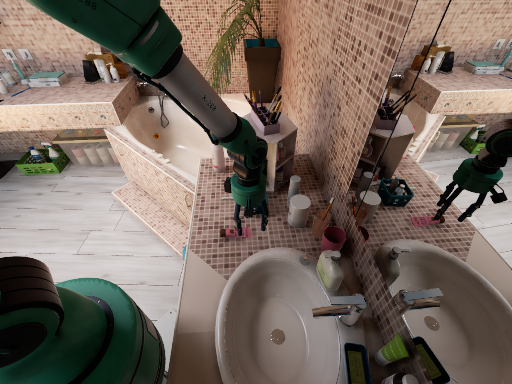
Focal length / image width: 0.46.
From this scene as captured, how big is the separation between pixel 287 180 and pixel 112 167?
219.5cm

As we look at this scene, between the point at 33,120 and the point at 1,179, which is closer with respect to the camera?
the point at 33,120

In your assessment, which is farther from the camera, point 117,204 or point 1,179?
point 1,179

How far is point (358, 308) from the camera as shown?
2.097 feet

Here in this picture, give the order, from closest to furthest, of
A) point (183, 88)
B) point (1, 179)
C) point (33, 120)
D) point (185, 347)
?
point (183, 88), point (185, 347), point (33, 120), point (1, 179)

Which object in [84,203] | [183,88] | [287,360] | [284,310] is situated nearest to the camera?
[183,88]

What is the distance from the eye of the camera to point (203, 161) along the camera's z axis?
1327 millimetres

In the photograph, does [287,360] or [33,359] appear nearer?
[33,359]

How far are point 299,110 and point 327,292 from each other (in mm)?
1118

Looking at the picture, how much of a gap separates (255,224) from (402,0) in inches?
31.78

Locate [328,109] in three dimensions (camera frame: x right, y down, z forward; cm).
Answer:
(30.9, -35.1, 103.9)

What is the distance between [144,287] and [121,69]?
1883 millimetres

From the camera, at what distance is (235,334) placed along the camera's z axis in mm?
773

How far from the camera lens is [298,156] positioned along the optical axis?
1.360 m

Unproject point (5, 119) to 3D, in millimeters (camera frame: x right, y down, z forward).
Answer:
(-1973, -571, 1923)

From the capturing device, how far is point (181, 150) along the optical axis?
2552 millimetres

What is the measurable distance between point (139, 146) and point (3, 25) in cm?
156.4

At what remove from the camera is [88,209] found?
7.099ft

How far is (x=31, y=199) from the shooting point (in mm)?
2252

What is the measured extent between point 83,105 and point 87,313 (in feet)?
6.365

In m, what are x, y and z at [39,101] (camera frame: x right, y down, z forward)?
(-1.688, -0.706, 1.904)

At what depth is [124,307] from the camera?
1.870ft

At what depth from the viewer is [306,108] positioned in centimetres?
137.4
